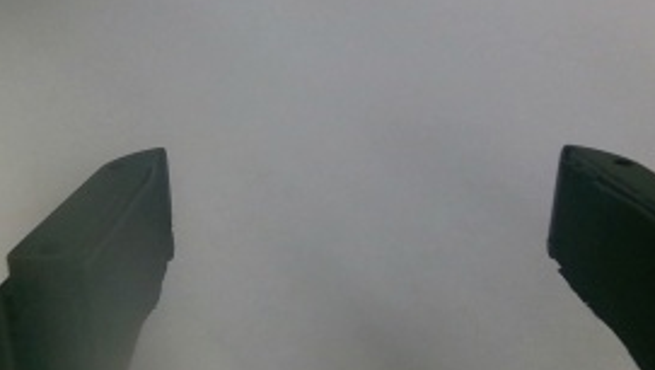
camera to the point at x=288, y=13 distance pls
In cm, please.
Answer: Somewhere near 24.7 cm.
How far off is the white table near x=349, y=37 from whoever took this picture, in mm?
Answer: Somewhere near 237 mm.
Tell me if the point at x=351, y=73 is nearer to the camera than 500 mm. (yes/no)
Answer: Yes
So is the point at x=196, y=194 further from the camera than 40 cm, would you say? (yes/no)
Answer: No
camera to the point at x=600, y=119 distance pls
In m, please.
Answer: Roughly 0.208 m from the viewpoint.
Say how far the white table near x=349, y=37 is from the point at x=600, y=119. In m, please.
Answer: Straight line: 0.110 m.
